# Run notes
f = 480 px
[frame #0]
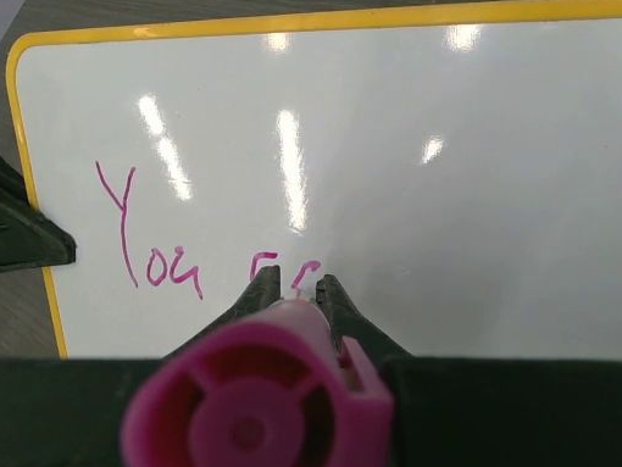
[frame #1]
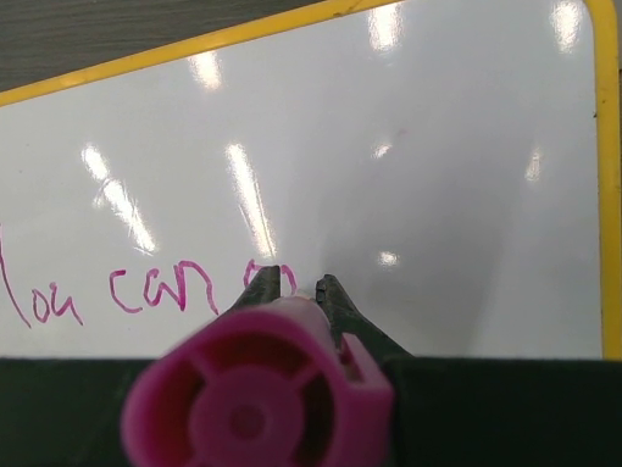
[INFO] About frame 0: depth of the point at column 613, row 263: 14 cm
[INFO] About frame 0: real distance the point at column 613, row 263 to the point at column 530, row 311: 3 cm
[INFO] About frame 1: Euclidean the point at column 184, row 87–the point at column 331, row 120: 6 cm
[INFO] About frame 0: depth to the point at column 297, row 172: 18 cm
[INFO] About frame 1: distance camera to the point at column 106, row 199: 21 cm
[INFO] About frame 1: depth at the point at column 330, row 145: 16 cm
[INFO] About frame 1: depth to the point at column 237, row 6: 41 cm
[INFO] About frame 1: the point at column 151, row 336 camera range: 23 cm
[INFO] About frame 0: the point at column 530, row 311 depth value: 15 cm
